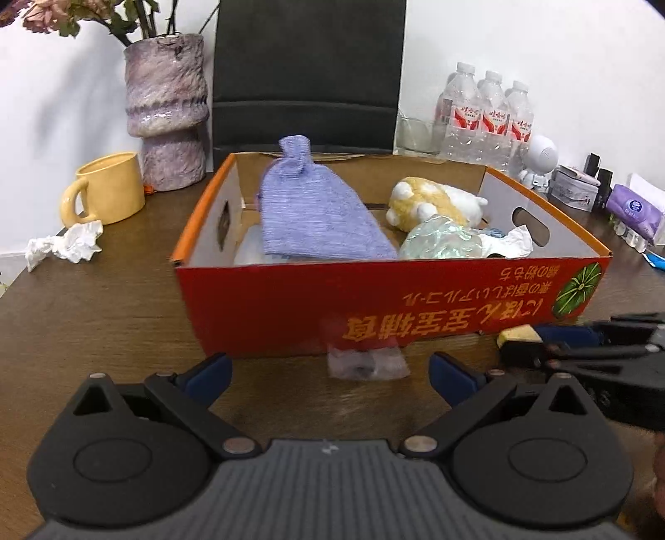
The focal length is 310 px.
Estimate the distance from the camera to the yellow mug at pixel (108, 191).
30.5 cm.

Estimate the distance from the camera to the spot at (520, 357).
17.0 cm.

Estimate the distance from the camera to the spot at (543, 211).
27.4 cm.

Estimate the distance from the camera to the black paper bag at pixel (308, 71).
34.1 cm.

